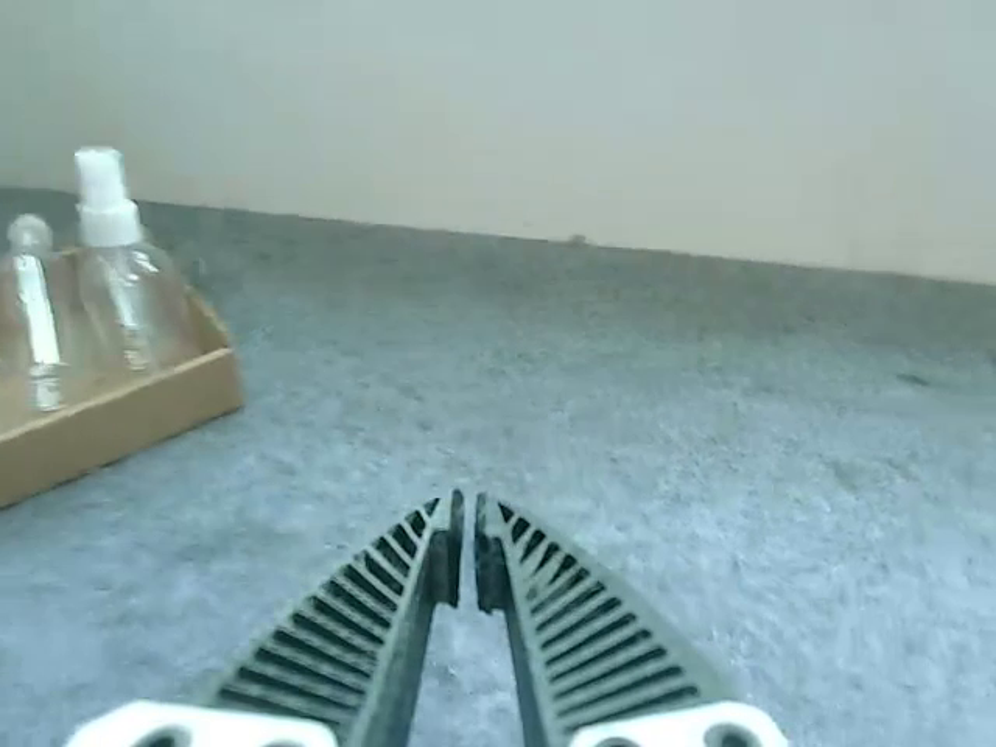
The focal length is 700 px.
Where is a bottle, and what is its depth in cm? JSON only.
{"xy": [133, 288], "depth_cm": 34.1}
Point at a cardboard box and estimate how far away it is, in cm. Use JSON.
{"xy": [50, 450], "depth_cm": 32.6}
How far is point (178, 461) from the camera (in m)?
0.359
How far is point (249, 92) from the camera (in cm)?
49.9
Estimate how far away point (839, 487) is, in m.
0.369
